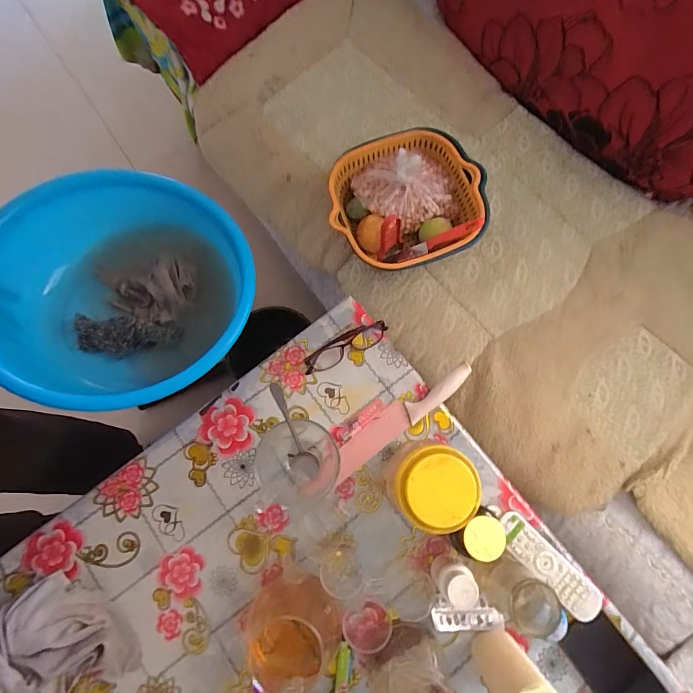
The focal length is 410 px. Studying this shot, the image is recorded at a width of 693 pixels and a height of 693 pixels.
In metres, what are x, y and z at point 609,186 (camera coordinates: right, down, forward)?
(0.482, -0.295, 0.750)

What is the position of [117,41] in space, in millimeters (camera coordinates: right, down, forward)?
(-611, -812, 1087)

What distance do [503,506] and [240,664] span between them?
0.403 m

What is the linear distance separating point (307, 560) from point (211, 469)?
18.3 cm

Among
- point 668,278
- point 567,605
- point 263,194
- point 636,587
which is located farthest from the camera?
point 263,194

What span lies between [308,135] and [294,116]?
2.12 inches

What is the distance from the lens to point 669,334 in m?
0.699

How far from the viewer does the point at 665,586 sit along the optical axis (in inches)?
24.78

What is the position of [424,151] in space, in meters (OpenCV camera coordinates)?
(0.137, -0.344, 0.720)

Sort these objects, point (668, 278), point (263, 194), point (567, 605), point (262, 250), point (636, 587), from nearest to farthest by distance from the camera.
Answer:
point (567, 605) → point (636, 587) → point (668, 278) → point (263, 194) → point (262, 250)

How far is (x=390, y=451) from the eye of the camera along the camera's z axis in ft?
1.949

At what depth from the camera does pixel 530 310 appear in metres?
0.711

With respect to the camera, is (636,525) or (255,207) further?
(255,207)

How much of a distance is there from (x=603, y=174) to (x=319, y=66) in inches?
23.51

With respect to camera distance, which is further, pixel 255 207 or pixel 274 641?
pixel 255 207

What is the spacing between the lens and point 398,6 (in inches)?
32.15

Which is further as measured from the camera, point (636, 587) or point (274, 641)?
point (636, 587)

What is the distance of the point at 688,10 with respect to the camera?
0.572m

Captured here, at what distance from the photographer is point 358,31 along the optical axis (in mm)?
825

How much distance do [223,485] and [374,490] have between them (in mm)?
214

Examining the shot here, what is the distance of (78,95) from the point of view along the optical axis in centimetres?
139.6

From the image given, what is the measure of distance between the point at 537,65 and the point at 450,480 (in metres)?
0.748

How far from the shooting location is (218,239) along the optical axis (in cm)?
67.7
